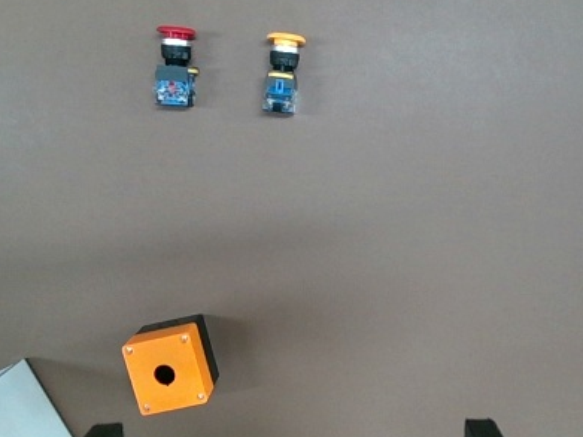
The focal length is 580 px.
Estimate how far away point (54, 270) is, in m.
0.636
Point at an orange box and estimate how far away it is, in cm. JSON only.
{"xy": [169, 357], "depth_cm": 58.8}
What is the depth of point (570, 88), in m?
0.600
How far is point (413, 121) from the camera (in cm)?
60.8
